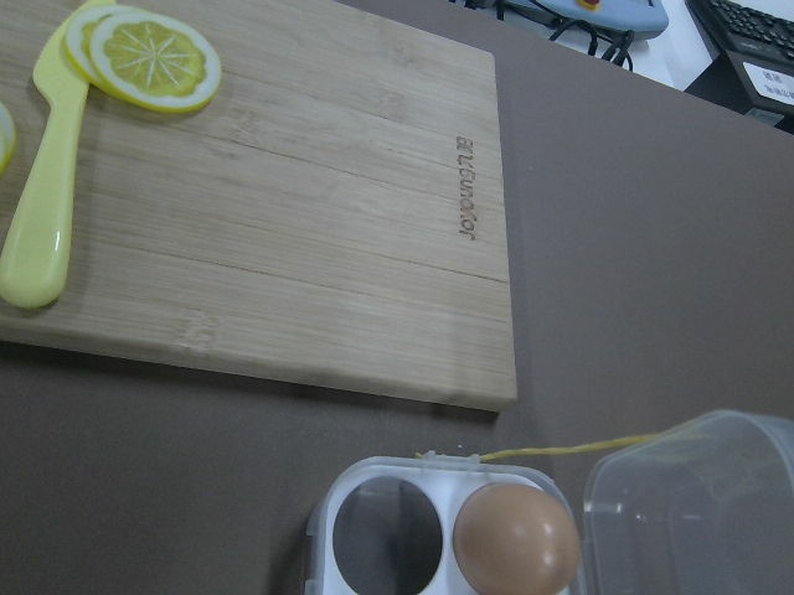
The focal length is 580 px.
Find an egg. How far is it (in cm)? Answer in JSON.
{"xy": [514, 536], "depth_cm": 19.8}
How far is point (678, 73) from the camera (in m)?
0.717
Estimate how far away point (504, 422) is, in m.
0.277
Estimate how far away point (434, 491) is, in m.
0.219
